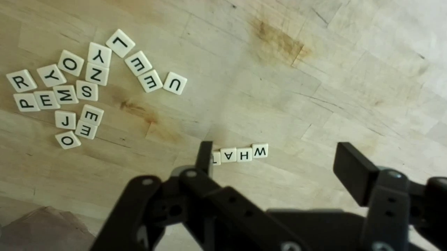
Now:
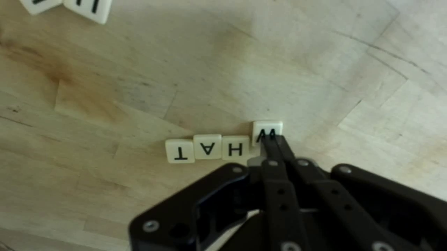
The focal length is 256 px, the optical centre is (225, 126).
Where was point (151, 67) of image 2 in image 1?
[200, 113]
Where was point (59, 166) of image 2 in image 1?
[140, 171]
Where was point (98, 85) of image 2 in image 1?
[171, 124]
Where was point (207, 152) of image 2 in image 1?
[228, 158]
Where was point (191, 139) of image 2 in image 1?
[219, 151]
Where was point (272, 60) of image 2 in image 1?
[262, 106]
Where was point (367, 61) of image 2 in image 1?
[310, 104]
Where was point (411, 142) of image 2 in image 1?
hidden
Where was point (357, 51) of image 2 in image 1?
[304, 100]
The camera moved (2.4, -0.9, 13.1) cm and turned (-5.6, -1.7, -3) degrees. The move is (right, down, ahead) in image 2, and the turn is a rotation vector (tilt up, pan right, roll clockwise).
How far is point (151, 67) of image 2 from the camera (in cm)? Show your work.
In image 1: (200, 113)
Lens distortion: small
With the camera's turn undone = (200, 113) rotated by (5.6, 1.7, 3) degrees = (209, 87)
Disparity in x = 209 − 151 = 58 px
Pixels from centre = 209 − 225 = -16 px
Depth = (focal length × move right − pixels from centre × move ahead) / disparity = (256 × 2.4 − (-16) × 13.1) / 58 = (614.4 − (-209.6)) / 58 = 824 / 58 = 14.2 cm
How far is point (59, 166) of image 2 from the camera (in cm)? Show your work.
In image 1: (140, 171)
Lens distortion: small
With the camera's turn undone = (140, 171) rotated by (5.6, 1.7, 3) degrees = (148, 141)
Disparity in x = 148 − 59 = 89 px
Pixels from centre = 148 − 225 = -77 px
Depth = (focal length × move right − pixels from centre × move ahead) / disparity = (256 × 2.4 − (-77) × 13.1) / 89 = (614.4 − (-1008.7)) / 89 = 1623.1 / 89 = 18.2 cm
